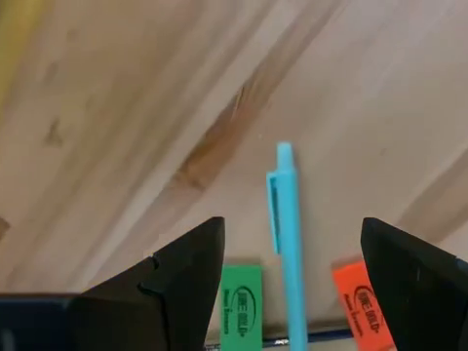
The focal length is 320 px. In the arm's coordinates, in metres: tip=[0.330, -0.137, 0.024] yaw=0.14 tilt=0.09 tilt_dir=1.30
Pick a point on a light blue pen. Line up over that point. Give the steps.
Light blue pen: at (282, 181)
Going straight down, the gripper lands at: (289, 197)
Error right in the image ~ -0.003 m
Error up in the image ~ 0.007 m
Image right, in the arm's axes = (cos(yaw), sin(yaw)) = (cos(0.14), sin(0.14)) = (0.990, 0.140)
Image up, in the arm's axes = (-sin(yaw), cos(yaw)) = (-0.140, 0.990)
Move = error right * image right + error up * image up = -0.003 * (0.990, 0.140) + 0.007 * (-0.140, 0.990) = (-0.004, 0.007) m
New position = tip + move = (0.330, -0.137) + (-0.004, 0.007) = (0.326, -0.130) m
Distance to move = sqrt((-0.004)**2 + 0.007**2) = 0.008 m
Lined up to begin with (within 0.02 m)? 0.008 < 0.02, so yes
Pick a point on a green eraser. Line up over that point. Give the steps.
Green eraser: at (241, 282)
Going straight down, the gripper lands at: (289, 197)
Error right in the image ~ -0.024 m
Error up in the image ~ -0.045 m
Image right, in the arm's axes = (cos(yaw), sin(yaw)) = (cos(0.14), sin(0.14)) = (0.990, 0.140)
Image up, in the arm's axes = (-sin(yaw), cos(yaw)) = (-0.140, 0.990)
Move = error right * image right + error up * image up = -0.024 * (0.990, 0.140) + (-0.045) * (-0.140, 0.990) = (-0.017, -0.048) m
New position = tip + move = (0.330, -0.137) + (-0.017, -0.048) = (0.313, -0.185) m
Distance to move = sqrt((-0.017)**2 + (-0.048)**2) = 0.051 m
Lined up to begin with (within 0.02 m)? 0.051 >= 0.02, so no
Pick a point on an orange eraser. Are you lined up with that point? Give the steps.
Orange eraser: at (358, 297)
Going straight down, the gripper lands at: (289, 197)
Error right in the image ~ 0.036 m
Error up in the image ~ -0.055 m
Image right, in the arm's axes = (cos(yaw), sin(yaw)) = (cos(0.14), sin(0.14)) = (0.990, 0.140)
Image up, in the arm's axes = (-sin(yaw), cos(yaw)) = (-0.140, 0.990)
Move = error right * image right + error up * image up = 0.036 * (0.990, 0.140) + (-0.055) * (-0.140, 0.990) = (0.043, -0.049) m
New position = tip + move = (0.330, -0.137) + (0.043, -0.049) = (0.373, -0.186) m
Distance to move = sqrt(0.043**2 + (-0.049)**2) = 0.065 m
Lined up (within 0.02 m)? 0.065 >= 0.02, so no
